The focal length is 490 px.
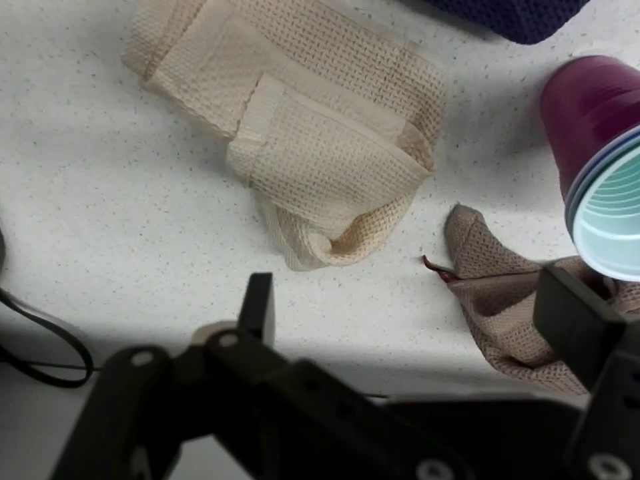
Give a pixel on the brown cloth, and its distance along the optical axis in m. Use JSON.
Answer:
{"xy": [502, 320], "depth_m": 0.400}

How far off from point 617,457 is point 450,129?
30.9cm

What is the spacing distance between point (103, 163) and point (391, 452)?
1.275 ft

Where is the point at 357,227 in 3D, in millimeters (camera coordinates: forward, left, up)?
(375, -29, 10)

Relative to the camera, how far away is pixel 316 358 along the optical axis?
53.4 cm

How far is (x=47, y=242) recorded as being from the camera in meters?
0.459

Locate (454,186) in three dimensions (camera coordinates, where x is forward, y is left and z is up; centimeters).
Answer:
(38.3, -10.4, 4.2)

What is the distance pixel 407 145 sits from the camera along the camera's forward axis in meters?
0.348

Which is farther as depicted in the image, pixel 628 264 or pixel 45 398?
pixel 45 398

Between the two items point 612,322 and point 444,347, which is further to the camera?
point 444,347

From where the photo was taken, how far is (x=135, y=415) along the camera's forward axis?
0.090m

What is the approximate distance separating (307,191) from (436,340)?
0.254 m

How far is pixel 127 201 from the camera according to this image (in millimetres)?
421

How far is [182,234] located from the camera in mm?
440

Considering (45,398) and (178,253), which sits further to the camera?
(45,398)

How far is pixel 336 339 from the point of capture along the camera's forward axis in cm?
51.1

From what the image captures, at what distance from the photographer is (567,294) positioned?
0.140 meters

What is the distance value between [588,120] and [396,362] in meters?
0.330
